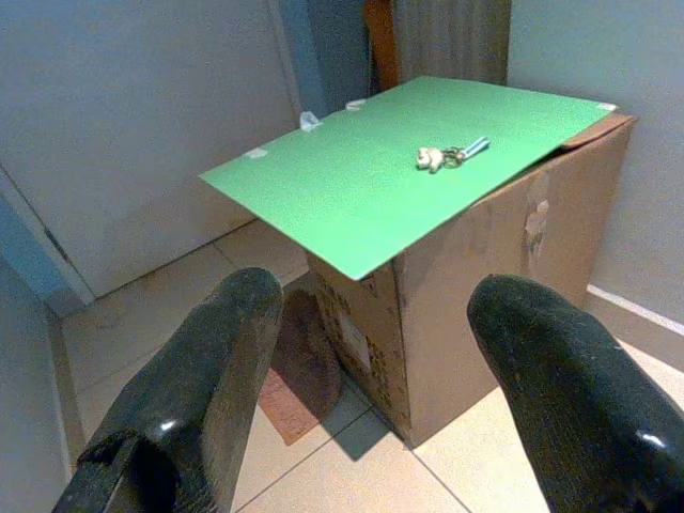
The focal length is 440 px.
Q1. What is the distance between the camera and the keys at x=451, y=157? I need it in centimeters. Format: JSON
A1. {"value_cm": 63.6}

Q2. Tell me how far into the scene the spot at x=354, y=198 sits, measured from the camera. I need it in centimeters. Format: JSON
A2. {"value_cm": 60.5}

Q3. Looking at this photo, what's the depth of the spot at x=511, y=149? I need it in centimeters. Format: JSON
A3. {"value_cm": 64.5}

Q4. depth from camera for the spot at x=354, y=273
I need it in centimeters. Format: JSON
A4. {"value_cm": 48.3}

